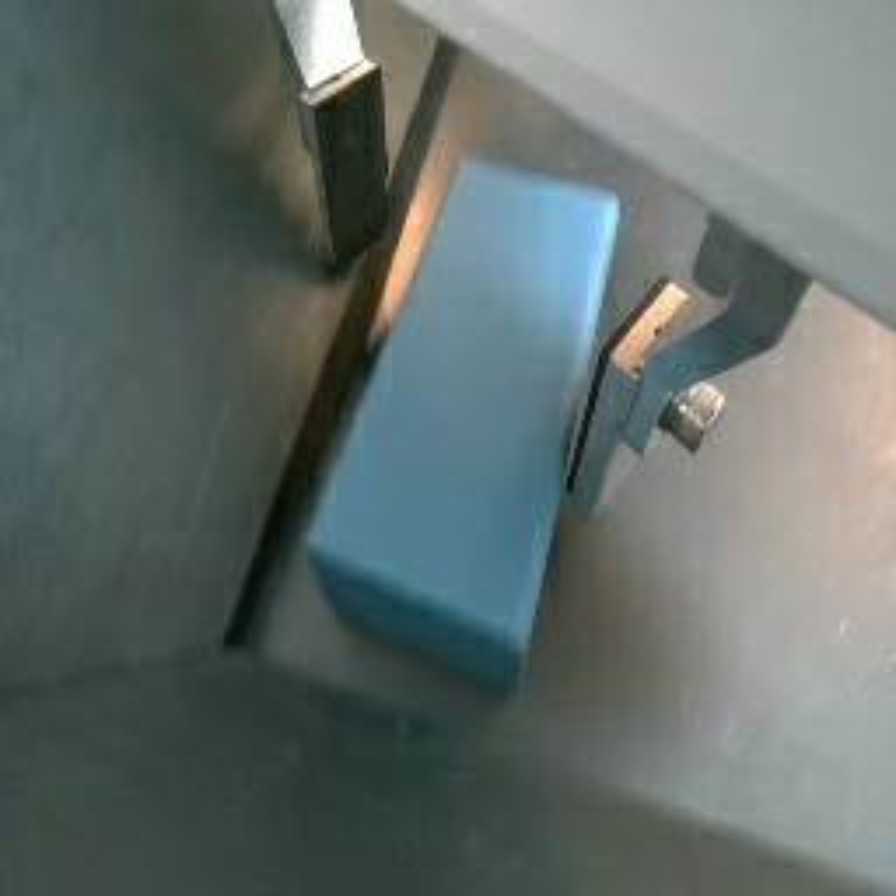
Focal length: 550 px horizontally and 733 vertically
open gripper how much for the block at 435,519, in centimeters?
4.7 cm

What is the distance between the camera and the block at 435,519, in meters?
0.117 m

